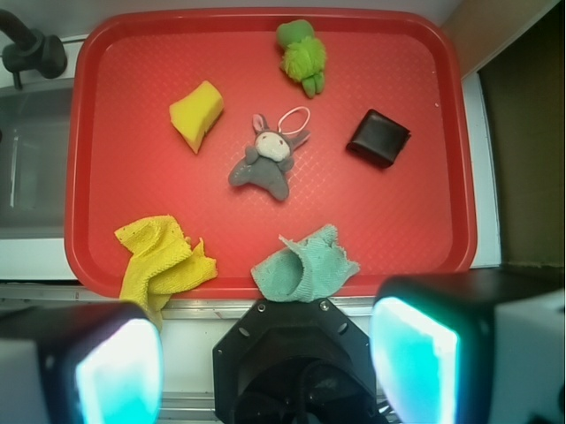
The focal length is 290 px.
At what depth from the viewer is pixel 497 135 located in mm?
305

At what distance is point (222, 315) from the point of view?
0.294 metres

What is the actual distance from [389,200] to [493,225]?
124 mm

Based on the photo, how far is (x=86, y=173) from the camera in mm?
298

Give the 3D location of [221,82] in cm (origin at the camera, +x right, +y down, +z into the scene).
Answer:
(-5.1, -14.4, 31.1)

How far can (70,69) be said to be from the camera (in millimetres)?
319

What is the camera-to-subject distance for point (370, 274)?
0.291 metres

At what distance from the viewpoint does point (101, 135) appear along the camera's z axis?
1.002 feet

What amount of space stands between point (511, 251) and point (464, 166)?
107 mm

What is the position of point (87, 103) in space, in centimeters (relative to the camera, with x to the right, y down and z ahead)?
(-19.5, -12.2, 30.2)

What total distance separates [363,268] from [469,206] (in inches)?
4.96

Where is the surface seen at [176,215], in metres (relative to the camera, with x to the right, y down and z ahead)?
(-0.095, -0.001, 0.298)

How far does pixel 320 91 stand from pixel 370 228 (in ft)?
0.503

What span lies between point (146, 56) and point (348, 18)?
227mm

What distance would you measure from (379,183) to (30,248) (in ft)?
1.261

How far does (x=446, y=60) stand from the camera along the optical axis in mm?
305

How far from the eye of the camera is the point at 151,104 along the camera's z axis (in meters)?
0.309

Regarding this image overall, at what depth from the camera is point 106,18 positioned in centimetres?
31.0
